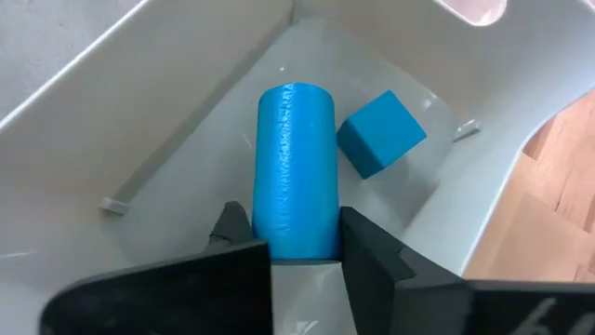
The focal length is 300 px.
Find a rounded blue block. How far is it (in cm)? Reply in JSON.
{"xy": [296, 195], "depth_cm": 9.4}
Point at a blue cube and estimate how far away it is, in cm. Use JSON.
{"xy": [381, 131], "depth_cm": 14.2}
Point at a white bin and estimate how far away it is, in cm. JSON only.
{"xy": [104, 140], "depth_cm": 10.8}
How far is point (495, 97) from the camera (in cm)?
15.6
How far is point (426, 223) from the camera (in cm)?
15.0
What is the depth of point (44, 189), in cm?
9.6
